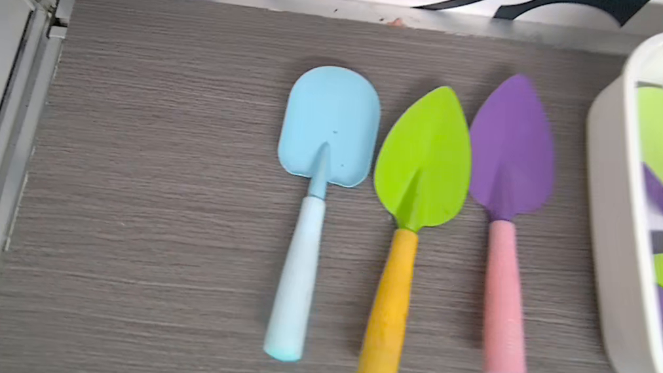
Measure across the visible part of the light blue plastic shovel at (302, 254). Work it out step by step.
Physical span ≈ 20.3 cm
Edges: (279, 359), (343, 68)
Span in pixels = sqrt((343 - 279)^2 + (359 - 68)^2) = 298 px
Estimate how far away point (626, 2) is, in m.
0.387
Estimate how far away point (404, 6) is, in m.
0.413
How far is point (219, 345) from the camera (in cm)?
30.1
